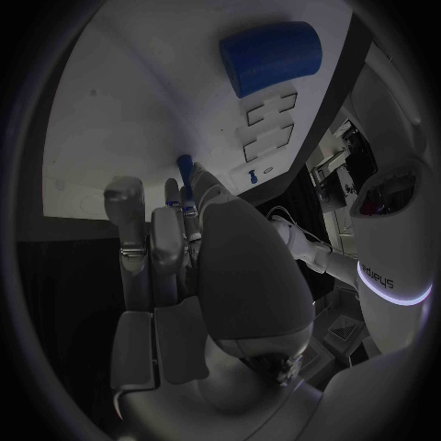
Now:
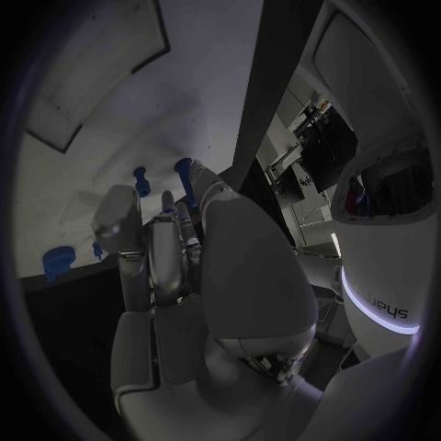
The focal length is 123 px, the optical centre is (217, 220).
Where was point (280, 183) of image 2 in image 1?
[324, 186]
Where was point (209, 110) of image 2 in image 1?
[286, 148]
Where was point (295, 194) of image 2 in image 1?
[338, 200]
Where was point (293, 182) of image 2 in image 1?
[337, 187]
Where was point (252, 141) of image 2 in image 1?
[303, 157]
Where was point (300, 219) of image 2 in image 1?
[342, 227]
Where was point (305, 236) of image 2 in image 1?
[344, 246]
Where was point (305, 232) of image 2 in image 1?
[345, 243]
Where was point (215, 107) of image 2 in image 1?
[289, 146]
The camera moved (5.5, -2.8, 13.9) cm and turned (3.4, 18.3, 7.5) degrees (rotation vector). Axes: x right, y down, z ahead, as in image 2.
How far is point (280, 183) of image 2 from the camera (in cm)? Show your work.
In image 1: (324, 186)
Lens distortion: too large to triangulate
Depth by eye ≈ 141.2 cm
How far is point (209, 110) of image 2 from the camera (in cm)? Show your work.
In image 1: (286, 148)
Lens distortion: too large to triangulate
Depth by eye ≈ 9.7 cm
